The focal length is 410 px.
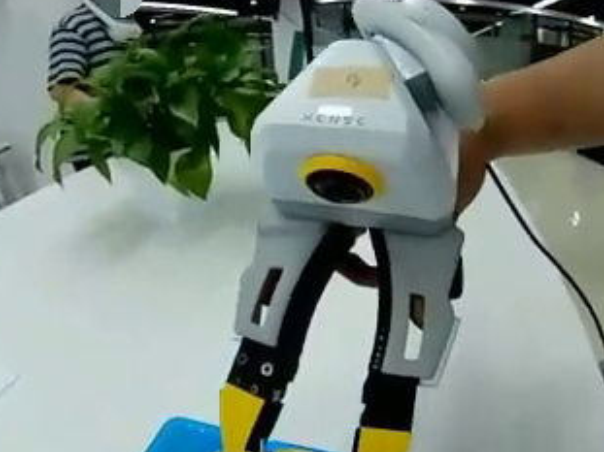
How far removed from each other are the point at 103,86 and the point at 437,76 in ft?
1.961

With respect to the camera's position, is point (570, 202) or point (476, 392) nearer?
point (476, 392)

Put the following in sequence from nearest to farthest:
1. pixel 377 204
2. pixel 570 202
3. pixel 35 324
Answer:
pixel 377 204, pixel 35 324, pixel 570 202

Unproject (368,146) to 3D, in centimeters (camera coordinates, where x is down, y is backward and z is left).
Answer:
(-2.3, -11.8, -1.9)

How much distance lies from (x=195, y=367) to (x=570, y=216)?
3.260m

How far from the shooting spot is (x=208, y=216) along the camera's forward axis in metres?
0.706

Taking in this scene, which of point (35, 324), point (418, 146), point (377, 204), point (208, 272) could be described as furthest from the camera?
point (208, 272)

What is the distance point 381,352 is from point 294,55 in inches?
75.70

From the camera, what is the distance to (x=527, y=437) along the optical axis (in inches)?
10.14

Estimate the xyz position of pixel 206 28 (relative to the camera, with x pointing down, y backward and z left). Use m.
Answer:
(-0.325, -0.598, 0.145)

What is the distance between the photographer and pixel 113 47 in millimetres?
1234

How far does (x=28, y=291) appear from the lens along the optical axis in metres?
0.478

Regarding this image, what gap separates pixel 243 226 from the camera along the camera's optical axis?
2.154 ft

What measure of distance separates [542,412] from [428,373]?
22.4 centimetres

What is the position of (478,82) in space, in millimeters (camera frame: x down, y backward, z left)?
(-48, -121, -59)

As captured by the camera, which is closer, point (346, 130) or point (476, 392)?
point (346, 130)

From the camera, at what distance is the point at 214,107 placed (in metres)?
0.568

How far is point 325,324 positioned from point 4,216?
846 millimetres

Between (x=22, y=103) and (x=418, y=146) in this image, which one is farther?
(x=22, y=103)

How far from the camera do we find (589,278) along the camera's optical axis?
6.312ft

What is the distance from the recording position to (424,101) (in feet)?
0.426

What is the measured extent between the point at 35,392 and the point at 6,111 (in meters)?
3.034

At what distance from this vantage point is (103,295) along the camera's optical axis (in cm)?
47.0
